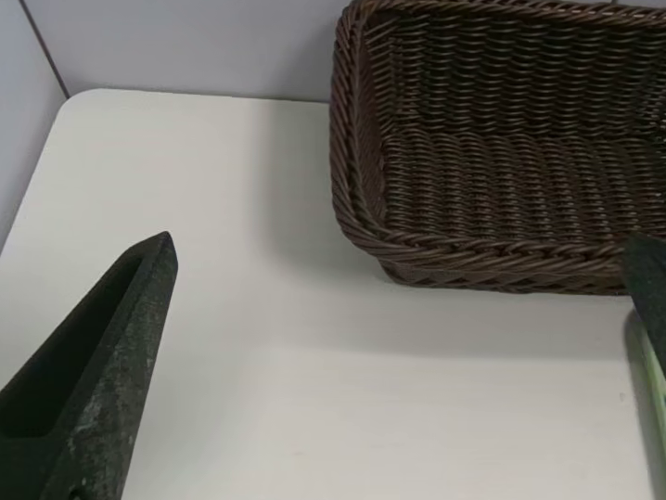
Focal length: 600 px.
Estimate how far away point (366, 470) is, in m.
0.34
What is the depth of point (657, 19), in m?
0.39
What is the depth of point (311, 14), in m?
0.42
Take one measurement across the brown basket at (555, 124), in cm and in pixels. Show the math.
Real size ≈ 18.9 cm
Edges: (598, 294), (615, 6)
Size in pixels = √((615 − 598)² + (294 − 6)²) = 289 px
